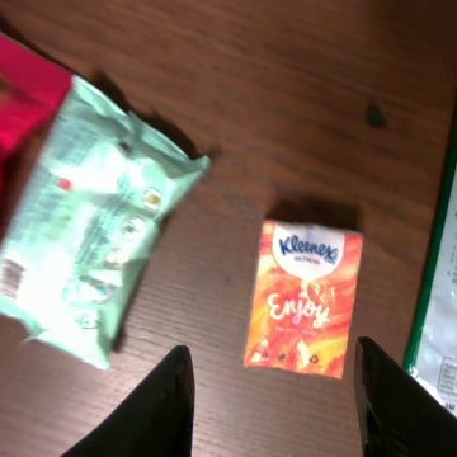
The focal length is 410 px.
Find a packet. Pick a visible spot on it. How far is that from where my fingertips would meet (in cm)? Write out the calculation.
Where the fingertips would meet: at (263, 377), depth ≈ 9.5 cm
Packet: at (302, 302), depth ≈ 20.2 cm
Forward = object depth - fingertip depth = 20.2 - 9.5 = 10.7 cm
Right of the fingertips ≈ 1.9 cm
Down from the fingertips ≈ 0.3 cm
Straight-line distance = √(forward² + right² + down²) = √(10.7² + 1.9² + 0.3²) = 10.9 cm
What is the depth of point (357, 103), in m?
0.232
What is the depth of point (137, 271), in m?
0.219
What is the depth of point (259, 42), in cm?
23.0
